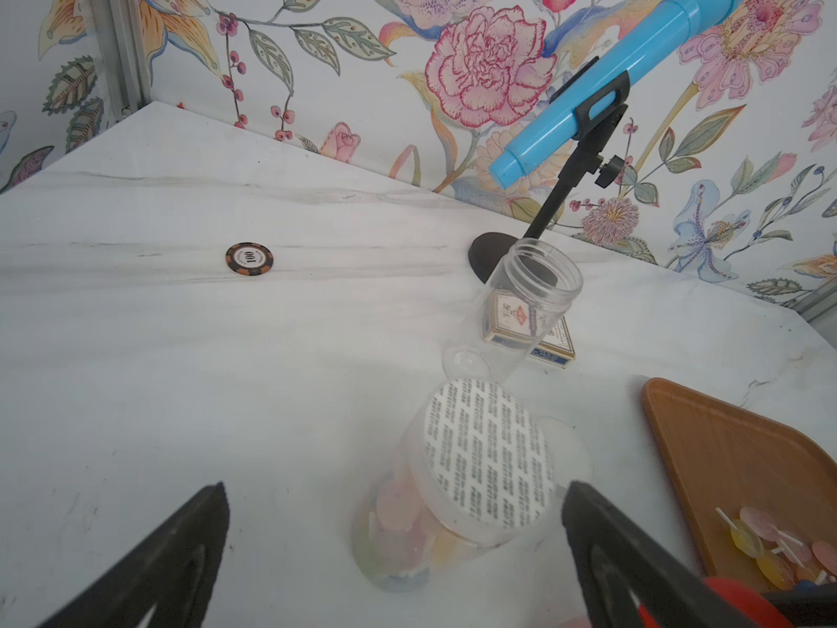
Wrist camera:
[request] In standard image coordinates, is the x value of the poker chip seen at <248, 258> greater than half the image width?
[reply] no
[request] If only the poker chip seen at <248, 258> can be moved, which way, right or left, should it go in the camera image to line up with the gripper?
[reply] right
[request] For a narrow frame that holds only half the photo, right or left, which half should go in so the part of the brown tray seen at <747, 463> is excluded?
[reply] left
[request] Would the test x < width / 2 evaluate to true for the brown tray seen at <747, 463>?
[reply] no
